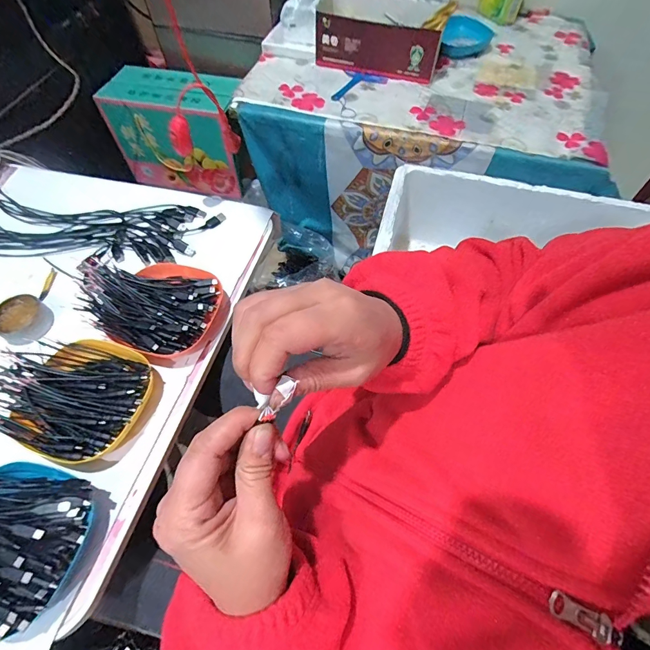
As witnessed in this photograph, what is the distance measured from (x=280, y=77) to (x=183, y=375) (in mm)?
679

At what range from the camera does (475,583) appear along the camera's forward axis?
0.187m

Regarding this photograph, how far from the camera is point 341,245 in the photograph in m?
1.034

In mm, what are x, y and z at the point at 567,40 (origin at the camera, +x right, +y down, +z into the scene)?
(569, -668, 873)

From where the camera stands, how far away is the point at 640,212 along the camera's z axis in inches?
26.05

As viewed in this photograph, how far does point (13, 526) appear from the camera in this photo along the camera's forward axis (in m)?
0.348

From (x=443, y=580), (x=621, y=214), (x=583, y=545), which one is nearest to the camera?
(x=583, y=545)

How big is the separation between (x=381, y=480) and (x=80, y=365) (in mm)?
390

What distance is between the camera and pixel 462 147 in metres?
0.681

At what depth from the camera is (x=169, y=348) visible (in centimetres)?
45.0

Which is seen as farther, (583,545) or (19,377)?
(19,377)

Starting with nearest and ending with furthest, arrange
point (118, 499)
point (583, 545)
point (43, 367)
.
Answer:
1. point (583, 545)
2. point (118, 499)
3. point (43, 367)

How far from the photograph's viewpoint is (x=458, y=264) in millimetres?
329

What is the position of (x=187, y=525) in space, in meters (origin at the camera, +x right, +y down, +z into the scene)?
(-0.069, 0.101, 0.184)

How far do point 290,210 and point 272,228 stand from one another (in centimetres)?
37.7

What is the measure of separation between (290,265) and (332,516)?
2.545 feet

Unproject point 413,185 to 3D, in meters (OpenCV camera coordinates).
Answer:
(0.182, -0.288, 0.764)

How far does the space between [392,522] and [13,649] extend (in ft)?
1.209

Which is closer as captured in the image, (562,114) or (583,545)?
(583,545)

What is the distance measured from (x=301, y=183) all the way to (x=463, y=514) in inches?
31.21

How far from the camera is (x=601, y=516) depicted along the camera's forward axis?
0.167m

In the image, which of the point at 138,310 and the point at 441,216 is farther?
the point at 441,216

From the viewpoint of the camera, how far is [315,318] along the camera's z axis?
7.88 inches
